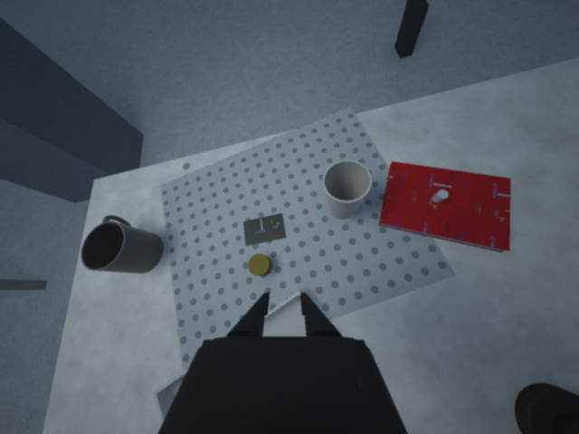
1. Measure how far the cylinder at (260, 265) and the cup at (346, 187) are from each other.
0.213 metres.
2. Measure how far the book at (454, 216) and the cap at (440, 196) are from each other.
0.045 metres.
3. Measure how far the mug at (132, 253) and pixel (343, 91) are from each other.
1.491 metres.
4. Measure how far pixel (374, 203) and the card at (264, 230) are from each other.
0.225 metres.
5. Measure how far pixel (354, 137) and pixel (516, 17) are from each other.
1.904 metres.
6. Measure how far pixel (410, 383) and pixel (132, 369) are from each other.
0.480 metres.
